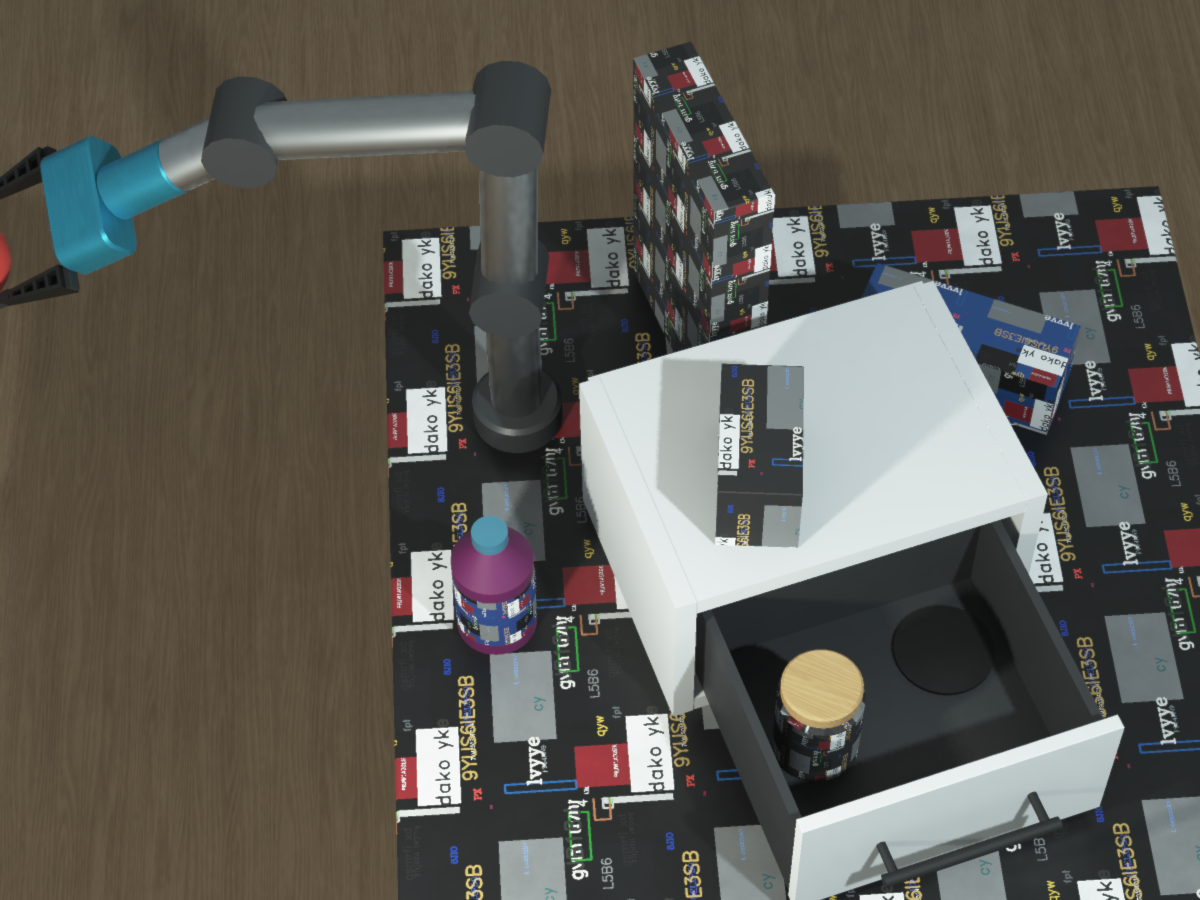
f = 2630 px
Looking at the bottle, how wide is it in cm? -> approximately 7 cm
5 cm: is the coaster wider than that? -> yes
Width across the jar, please. (in cm) -> approximately 7 cm
Depth of the coaster from the viewer in cm? -> approximately 221 cm
